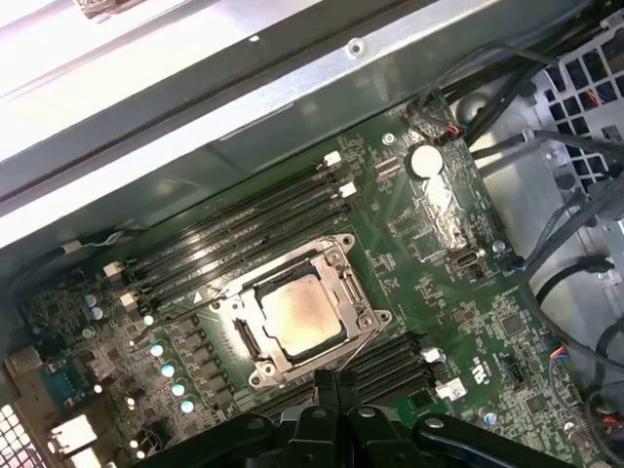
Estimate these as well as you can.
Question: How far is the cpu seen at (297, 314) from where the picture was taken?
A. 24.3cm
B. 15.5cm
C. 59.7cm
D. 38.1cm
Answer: A

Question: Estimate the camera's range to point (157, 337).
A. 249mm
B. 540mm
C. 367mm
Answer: A

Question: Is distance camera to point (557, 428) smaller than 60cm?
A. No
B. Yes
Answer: B

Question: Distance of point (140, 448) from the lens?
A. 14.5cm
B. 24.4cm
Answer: B

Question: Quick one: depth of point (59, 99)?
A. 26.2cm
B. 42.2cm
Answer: A

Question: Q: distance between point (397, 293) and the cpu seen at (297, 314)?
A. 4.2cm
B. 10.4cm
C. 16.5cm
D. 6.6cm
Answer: D

